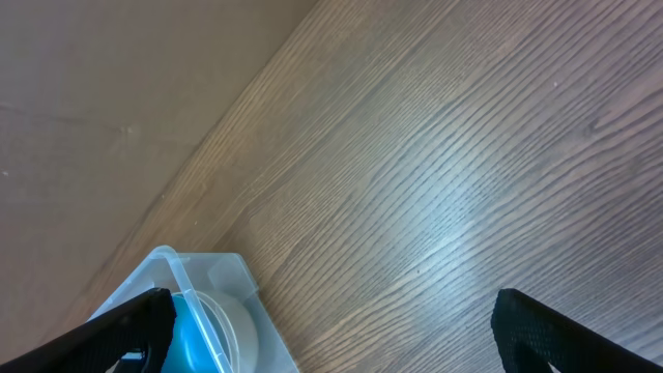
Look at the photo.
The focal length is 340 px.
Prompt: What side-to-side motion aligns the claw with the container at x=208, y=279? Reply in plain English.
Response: 17.3 cm to the left to line up with the container.

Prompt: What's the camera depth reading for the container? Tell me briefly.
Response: Close to 47.7 cm.

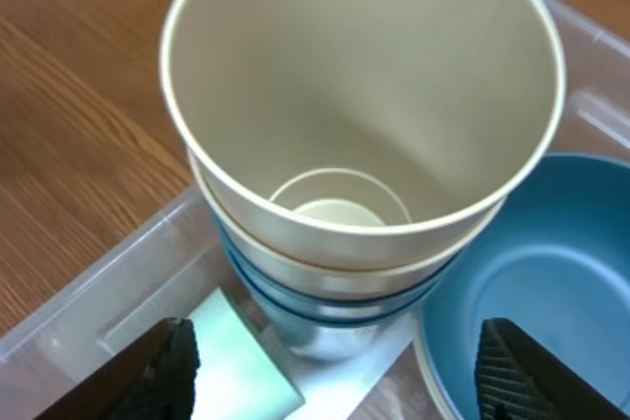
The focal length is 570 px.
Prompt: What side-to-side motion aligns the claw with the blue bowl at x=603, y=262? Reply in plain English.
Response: 16.3 cm to the right to line up with the blue bowl at x=603, y=262.

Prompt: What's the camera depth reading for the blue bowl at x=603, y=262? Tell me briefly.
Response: Close to 33.3 cm.

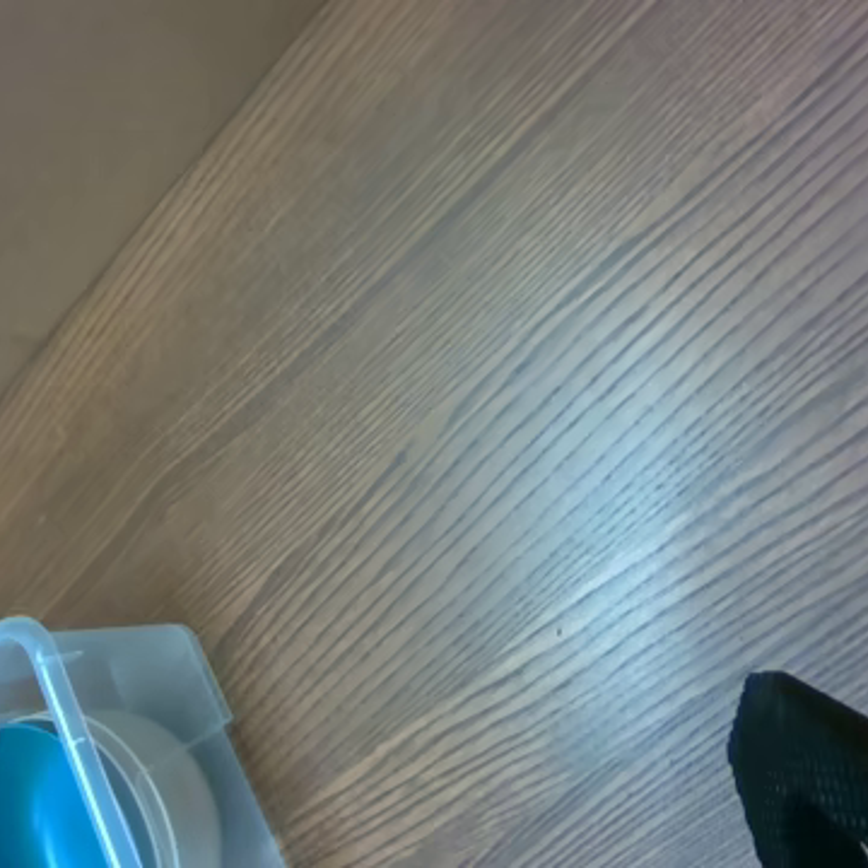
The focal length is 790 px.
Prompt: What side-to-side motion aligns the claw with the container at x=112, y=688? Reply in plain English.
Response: 14.2 cm to the left to line up with the container.

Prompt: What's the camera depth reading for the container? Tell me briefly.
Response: Close to 45.8 cm.

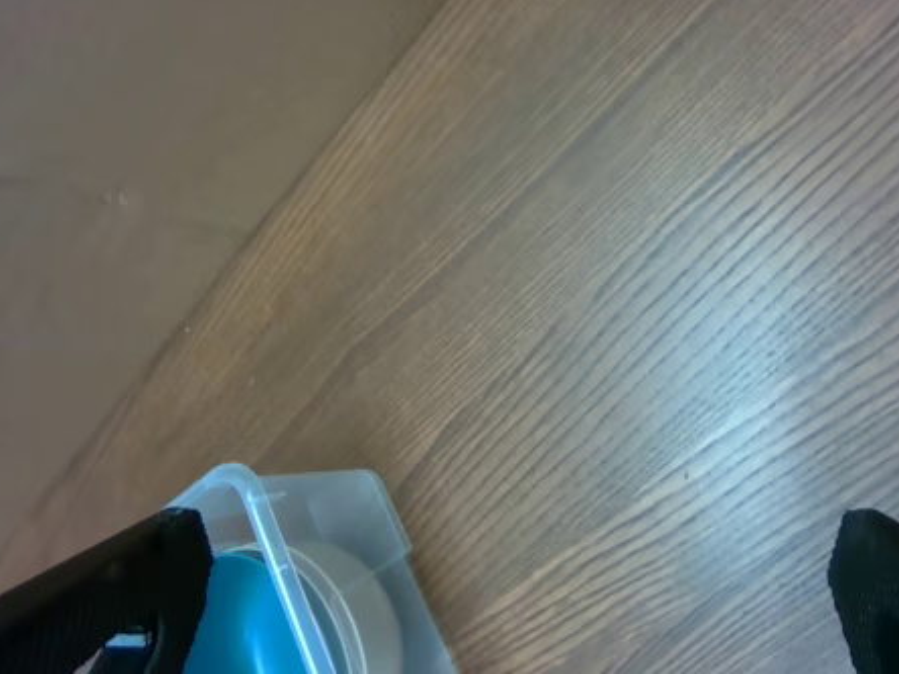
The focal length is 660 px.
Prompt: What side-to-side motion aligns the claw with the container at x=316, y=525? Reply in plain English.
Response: 13.9 cm to the left to line up with the container.

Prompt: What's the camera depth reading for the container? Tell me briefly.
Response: Close to 46.5 cm.

